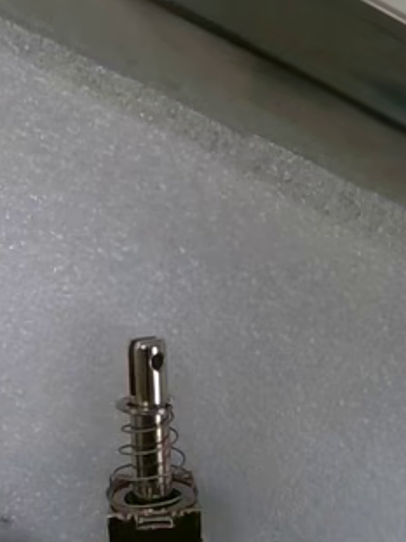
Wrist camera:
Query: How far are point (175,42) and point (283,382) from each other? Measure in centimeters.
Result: 5.8 cm
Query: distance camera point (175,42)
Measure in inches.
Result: 3.2 in
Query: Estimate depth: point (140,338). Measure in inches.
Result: 4.3 in
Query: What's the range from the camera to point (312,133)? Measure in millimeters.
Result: 96 mm
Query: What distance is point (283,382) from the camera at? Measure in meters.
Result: 0.114 m
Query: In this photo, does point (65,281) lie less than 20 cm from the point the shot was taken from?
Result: Yes
